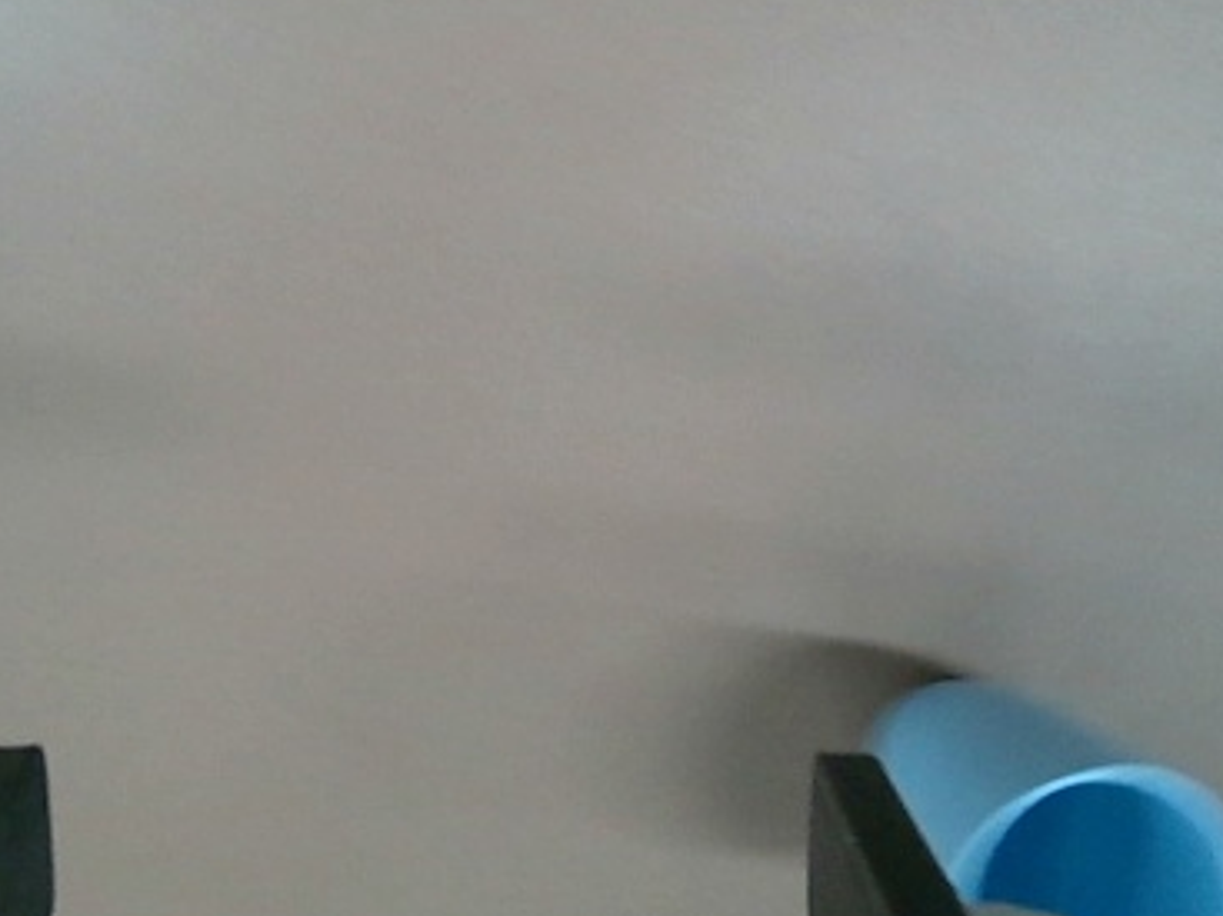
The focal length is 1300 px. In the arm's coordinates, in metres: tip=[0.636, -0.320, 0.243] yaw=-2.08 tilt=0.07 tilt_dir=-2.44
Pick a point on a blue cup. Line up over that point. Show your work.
Blue cup: at (1134, 851)
Spot straight below the gripper: (425, 454)
Gap right in the picture ≈ 0.198 m
Gap up in the picture ≈ -0.107 m
Picture right, in the arm's axes = (cos(yaw), sin(yaw)) = (cos(-2.08), sin(-2.08)) = (-0.487, -0.873)
Picture up, in the arm's axes = (-sin(yaw), cos(yaw)) = (0.873, -0.487)
Move = gap right × picture right + gap up × picture up = 0.198 × (-0.487, -0.873) + (-0.107) × (0.873, -0.487) = (-0.190, -0.121) m
Target = tip + move = (0.636, -0.320) + (-0.190, -0.121) = (0.446, -0.441) m
Length of the move = √((-0.190)² + (-0.121)²) = 0.225 m
Lined up already (within 0.02 m)? 0.225 ≥ 0.02, so no
